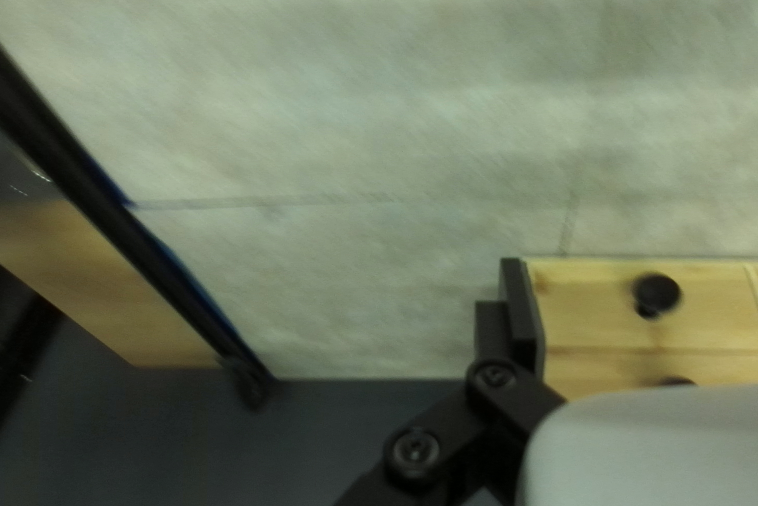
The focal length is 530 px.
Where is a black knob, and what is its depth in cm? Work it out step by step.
Location: (658, 292)
Edges: (635, 300), (680, 290)
Size in pixels = √((680 - 635)² + (300 - 290)²) = 46 px
Physical size ≈ 2.7 cm
Depth = focal length × physical size / size in pixels = 530 × 2.7 / 46 = 31.1 cm
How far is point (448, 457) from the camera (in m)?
0.095
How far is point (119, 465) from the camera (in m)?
0.600
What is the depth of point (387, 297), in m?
0.460
